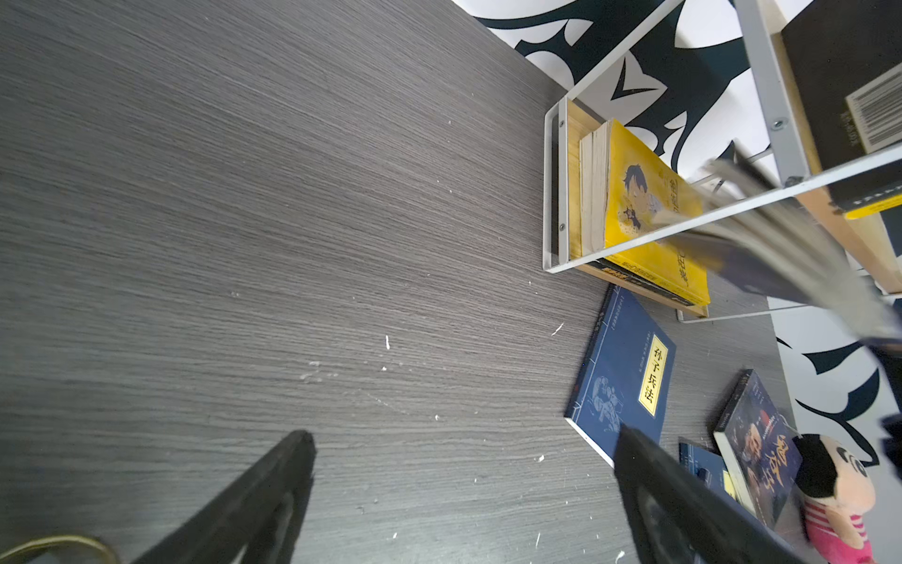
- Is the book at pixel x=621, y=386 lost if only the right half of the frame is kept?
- no
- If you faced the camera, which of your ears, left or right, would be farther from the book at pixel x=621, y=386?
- right
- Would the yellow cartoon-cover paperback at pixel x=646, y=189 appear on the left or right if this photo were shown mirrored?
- left
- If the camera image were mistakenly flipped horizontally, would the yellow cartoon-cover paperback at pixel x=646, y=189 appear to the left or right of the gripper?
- left
